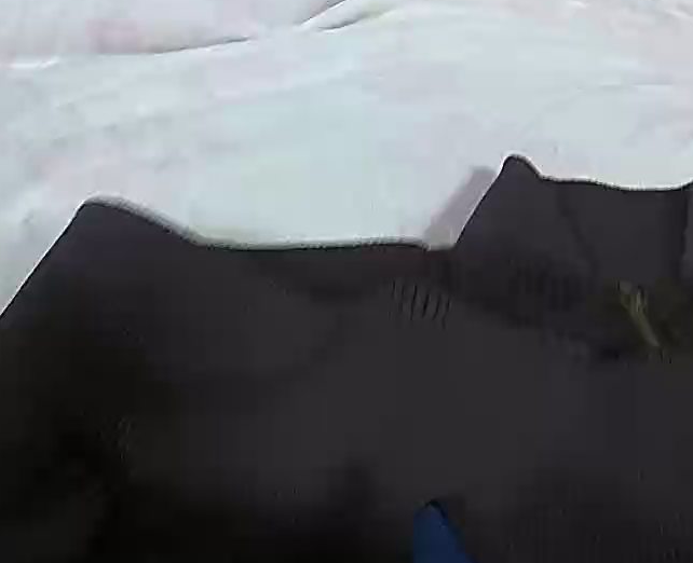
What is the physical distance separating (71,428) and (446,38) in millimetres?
312

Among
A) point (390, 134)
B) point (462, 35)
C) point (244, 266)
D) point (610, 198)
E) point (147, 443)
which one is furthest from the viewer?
point (462, 35)

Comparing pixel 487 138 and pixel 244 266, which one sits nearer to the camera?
pixel 244 266

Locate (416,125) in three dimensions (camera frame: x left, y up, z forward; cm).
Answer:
(-3.6, 7.6, 32.0)

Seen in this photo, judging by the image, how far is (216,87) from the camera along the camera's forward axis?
32.8 centimetres

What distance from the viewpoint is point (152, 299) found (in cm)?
19.5

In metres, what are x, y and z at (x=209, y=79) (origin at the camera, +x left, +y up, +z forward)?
(0.068, 0.108, 0.334)

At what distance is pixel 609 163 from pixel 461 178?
0.291 feet

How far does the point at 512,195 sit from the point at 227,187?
0.119 metres

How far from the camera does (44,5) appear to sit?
0.344m

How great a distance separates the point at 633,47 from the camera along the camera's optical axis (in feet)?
1.333

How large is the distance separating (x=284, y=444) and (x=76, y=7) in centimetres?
30.8

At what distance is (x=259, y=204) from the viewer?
10.73 inches

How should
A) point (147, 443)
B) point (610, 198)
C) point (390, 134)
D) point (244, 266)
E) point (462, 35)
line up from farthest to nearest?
point (462, 35), point (390, 134), point (610, 198), point (244, 266), point (147, 443)

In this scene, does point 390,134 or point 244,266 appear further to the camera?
point 390,134

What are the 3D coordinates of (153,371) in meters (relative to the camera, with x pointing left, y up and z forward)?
(0.054, -0.025, 0.179)

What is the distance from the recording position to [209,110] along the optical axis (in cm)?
31.5

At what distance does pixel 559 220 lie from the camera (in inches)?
9.76

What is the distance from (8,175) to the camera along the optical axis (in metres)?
0.269

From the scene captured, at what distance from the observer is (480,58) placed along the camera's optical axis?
36.6 cm

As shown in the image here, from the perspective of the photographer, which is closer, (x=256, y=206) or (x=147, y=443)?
(x=147, y=443)

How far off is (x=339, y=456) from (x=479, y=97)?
237 millimetres

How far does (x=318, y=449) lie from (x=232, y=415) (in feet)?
0.083
